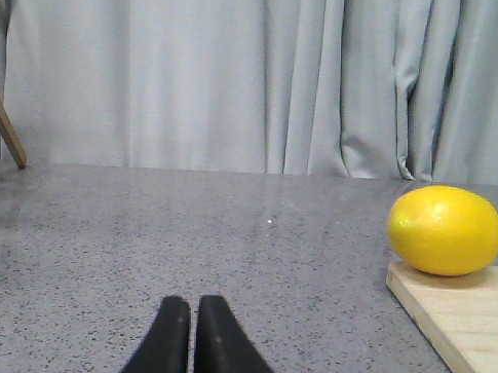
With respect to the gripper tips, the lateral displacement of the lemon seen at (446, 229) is 17.2 centimetres to the right.
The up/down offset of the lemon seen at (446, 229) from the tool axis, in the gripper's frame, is 7.4 centimetres down.
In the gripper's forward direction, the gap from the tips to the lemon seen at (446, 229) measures 21.1 centimetres.
